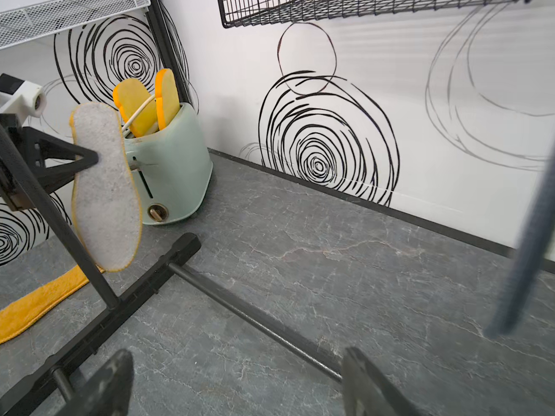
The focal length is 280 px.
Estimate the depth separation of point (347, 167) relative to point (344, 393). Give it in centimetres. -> About 44.9 centimetres
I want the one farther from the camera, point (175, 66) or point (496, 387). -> Point (175, 66)
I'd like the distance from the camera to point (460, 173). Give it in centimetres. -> About 43.2 centimetres
